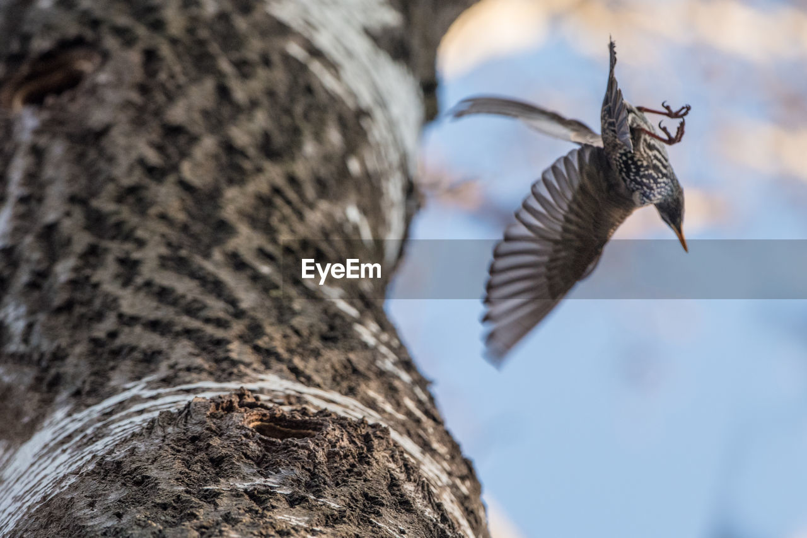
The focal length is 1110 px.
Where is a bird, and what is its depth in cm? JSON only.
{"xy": [575, 206], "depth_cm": 56.5}
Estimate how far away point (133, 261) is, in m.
0.559
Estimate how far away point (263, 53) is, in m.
0.679
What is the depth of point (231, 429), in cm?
46.7
